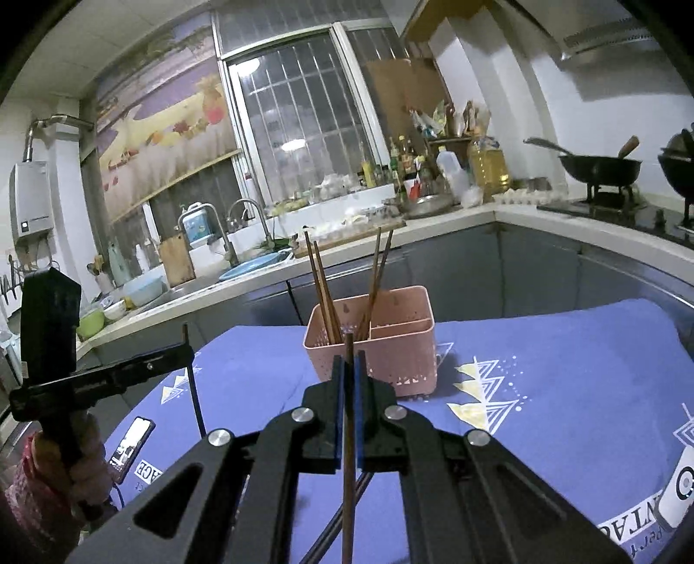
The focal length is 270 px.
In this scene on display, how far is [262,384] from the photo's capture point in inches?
17.74

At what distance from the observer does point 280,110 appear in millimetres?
1277

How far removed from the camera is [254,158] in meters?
1.276

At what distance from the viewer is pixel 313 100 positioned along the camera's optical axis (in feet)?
4.204

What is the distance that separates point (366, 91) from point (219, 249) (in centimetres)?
118.5

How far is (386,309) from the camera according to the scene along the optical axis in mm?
388

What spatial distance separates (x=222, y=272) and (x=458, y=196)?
112.3 cm

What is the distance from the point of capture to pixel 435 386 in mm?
345

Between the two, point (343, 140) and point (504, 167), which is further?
point (343, 140)

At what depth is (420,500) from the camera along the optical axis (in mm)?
46

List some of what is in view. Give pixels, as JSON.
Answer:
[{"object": "chopstick", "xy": [348, 456]}]

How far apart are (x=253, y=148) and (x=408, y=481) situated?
1.586m

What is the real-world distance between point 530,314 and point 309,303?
0.758 m

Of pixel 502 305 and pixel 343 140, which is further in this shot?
pixel 343 140

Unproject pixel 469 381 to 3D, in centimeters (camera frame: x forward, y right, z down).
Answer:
(33.0, 16.7, 11.6)

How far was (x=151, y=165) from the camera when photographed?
112.4cm

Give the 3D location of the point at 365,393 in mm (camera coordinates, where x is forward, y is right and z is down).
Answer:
(92, 6, 35)

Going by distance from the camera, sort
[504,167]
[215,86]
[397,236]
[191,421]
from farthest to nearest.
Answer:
[215,86], [504,167], [397,236], [191,421]
